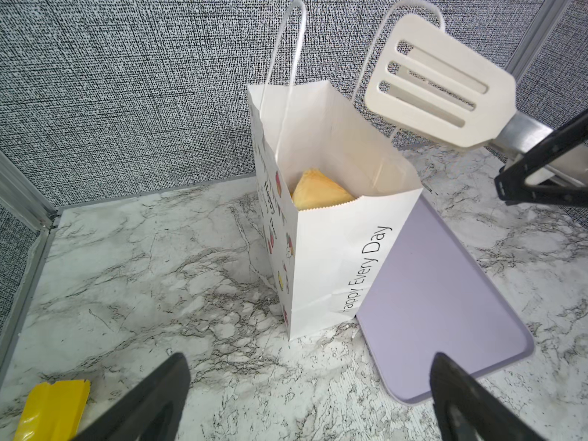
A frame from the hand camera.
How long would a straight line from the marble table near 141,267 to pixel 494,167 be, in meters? around 0.897 meters
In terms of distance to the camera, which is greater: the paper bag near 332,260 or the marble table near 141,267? the marble table
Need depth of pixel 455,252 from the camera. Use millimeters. around 480 millimeters
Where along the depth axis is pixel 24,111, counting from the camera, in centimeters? around 44.9 centimeters
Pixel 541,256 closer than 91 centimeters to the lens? yes
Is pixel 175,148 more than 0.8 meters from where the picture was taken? no
